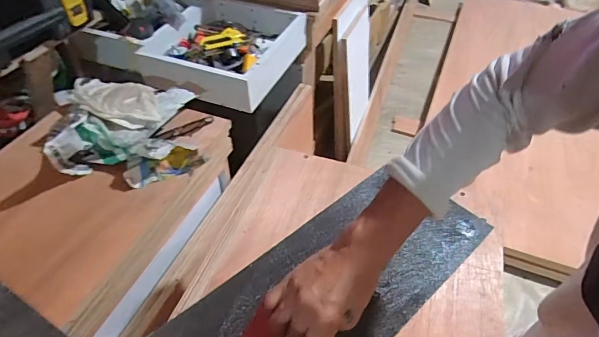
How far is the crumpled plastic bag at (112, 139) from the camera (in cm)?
86.4
